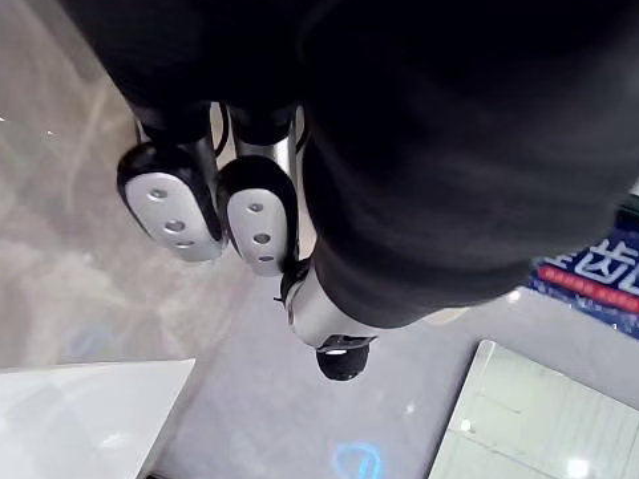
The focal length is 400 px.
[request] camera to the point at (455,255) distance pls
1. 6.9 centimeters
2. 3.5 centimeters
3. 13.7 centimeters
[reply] 1. 6.9 centimeters
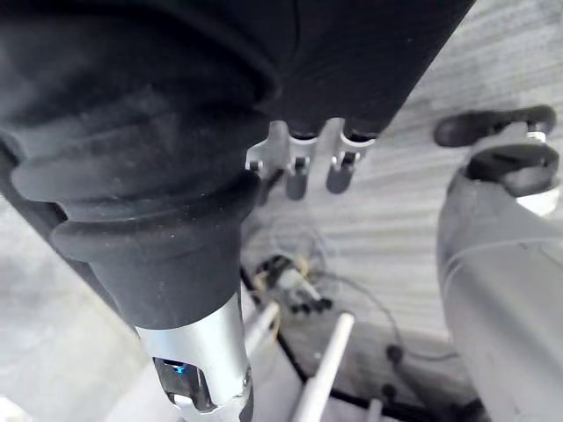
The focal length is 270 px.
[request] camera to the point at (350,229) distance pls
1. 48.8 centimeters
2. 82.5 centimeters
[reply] 2. 82.5 centimeters
